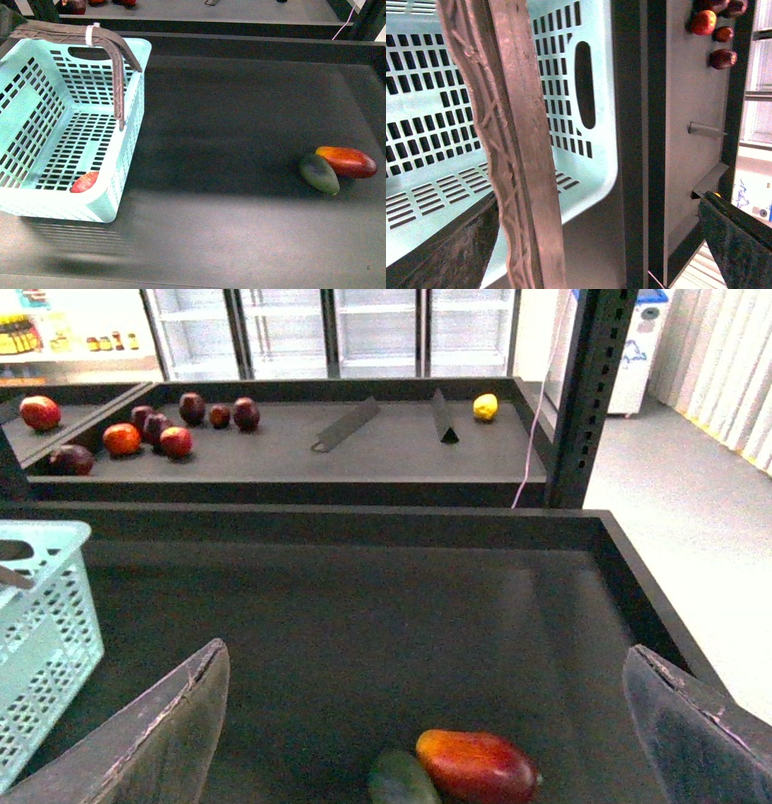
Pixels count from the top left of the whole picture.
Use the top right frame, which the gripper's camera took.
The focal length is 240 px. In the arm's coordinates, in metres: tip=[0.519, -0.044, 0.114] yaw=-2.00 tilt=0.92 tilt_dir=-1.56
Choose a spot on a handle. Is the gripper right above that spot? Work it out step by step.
Handle: pixel (515, 150)
Where the gripper would land: (390, 132)
Gap right in the image ≈ -0.027 m (measured in the arm's xy plane; from this camera angle, the point appears right of the landing spot)
Gap up in the image ≈ 0.021 m (measured in the arm's xy plane; from this camera angle, the point appears below the landing spot)
Image right, in the arm's axes = (cos(yaw), sin(yaw)) = (cos(-2.00), sin(-2.00)) = (-0.416, -0.909)
Image up, in the arm's axes = (-sin(yaw), cos(yaw)) = (0.909, -0.416)
Move = gap right × image right + gap up × image up = -0.027 × (-0.416, -0.909) + 0.021 × (0.909, -0.416) = (0.030, 0.016) m
New position = tip + move = (0.519, -0.044) + (0.030, 0.016) = (0.549, -0.028) m
Length of the move = √(0.030² + 0.016²) = 0.034 m
Lined up (within 0.02 m)? 0.034 ≥ 0.02, so no
